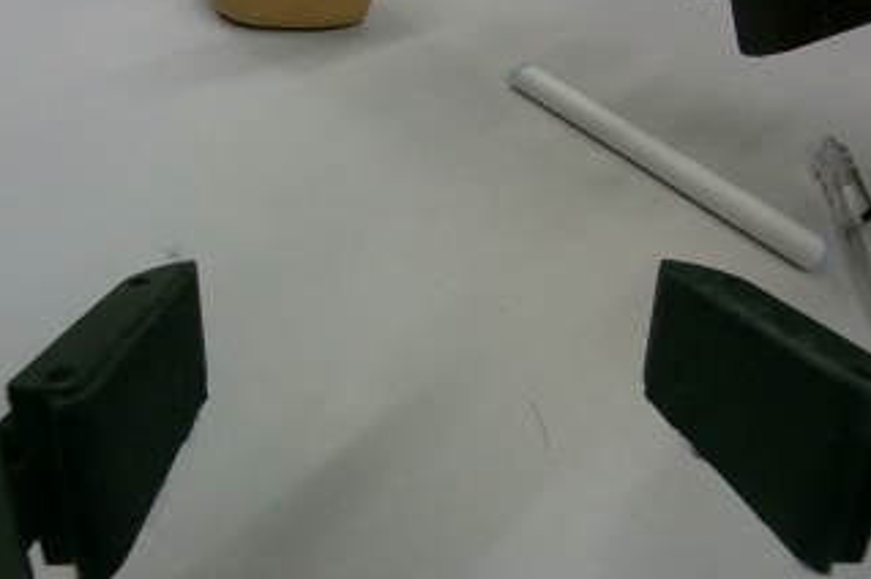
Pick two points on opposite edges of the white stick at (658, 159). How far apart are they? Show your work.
Physical size ≈ 14.4 cm
Endpoints: (514, 71), (821, 259)
Apparent size = √((821 - 514)² + (259 - 71)²) = 360 px
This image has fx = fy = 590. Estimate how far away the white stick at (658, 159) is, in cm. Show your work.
Distance = focal length · physical size / apparent size = 590 · 14.4 / 360 = 23.6 cm
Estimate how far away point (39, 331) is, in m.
0.157
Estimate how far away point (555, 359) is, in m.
0.179
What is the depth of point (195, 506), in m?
0.135
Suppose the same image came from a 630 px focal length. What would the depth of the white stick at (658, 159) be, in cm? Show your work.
Distance = focal length · physical size / apparent size = 630 · 14.4 / 360 = 25.2 cm
